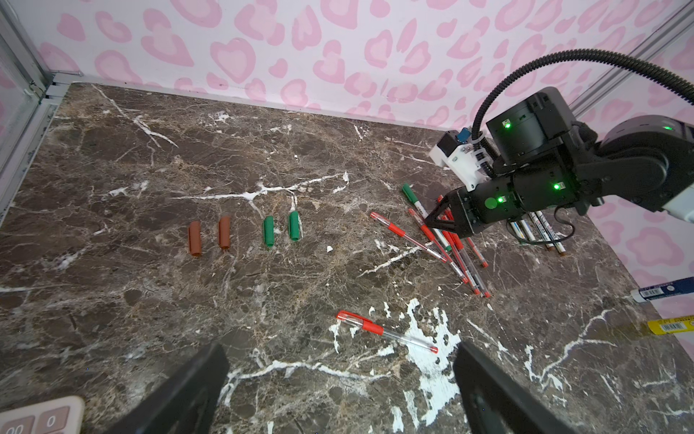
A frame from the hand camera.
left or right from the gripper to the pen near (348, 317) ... right
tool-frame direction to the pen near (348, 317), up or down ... down
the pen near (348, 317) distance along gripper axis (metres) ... 0.168
